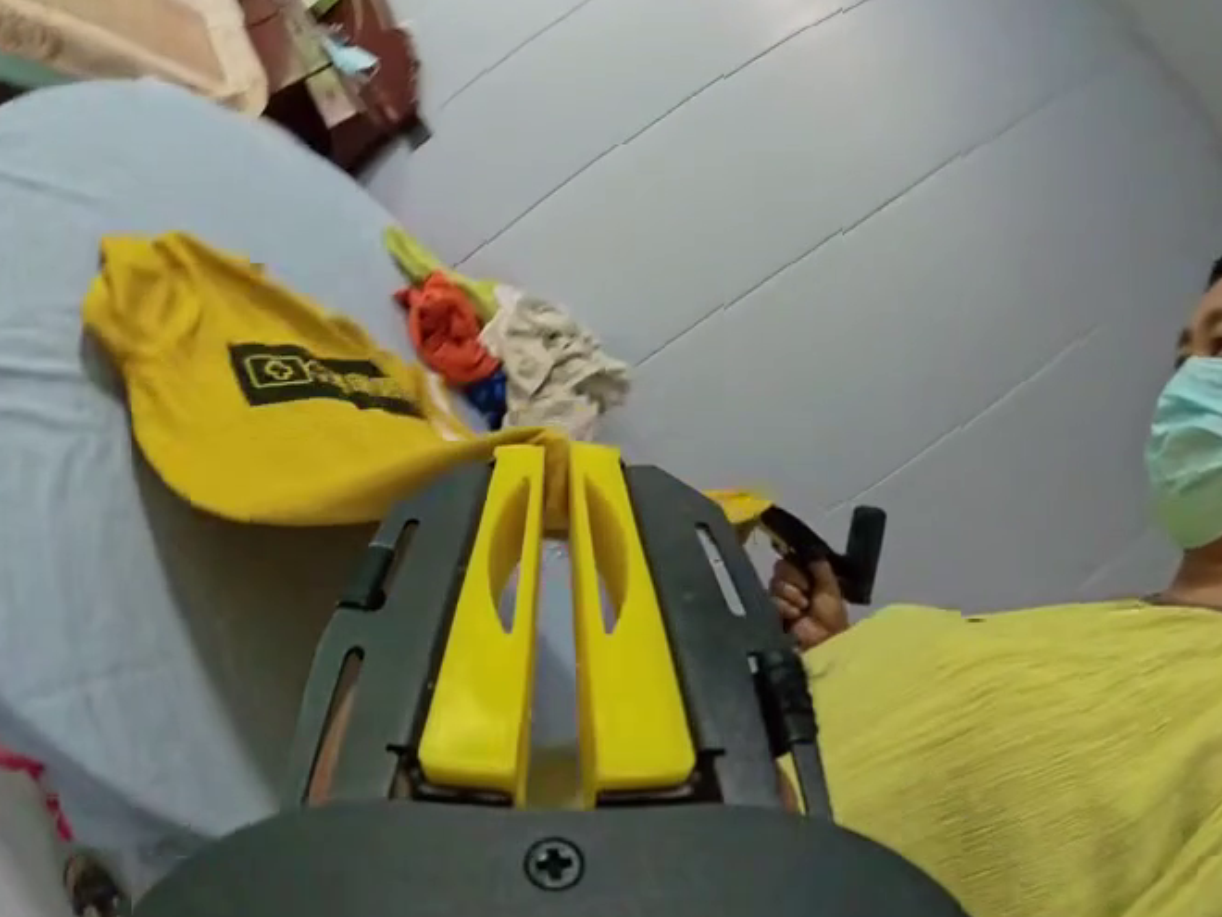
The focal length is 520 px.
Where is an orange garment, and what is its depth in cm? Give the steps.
Position in the image: (445, 326)
Edge pixels: (424, 280), (469, 384)
Size in the image = √((469 - 424)² + (384 - 280)²) = 113 px
Physical size ≈ 22.2 cm
Distance = focal length × physical size / size in the image = 520 × 22.2 / 113 = 102.2 cm
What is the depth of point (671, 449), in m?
1.312
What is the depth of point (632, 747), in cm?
6.3
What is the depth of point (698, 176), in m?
1.233
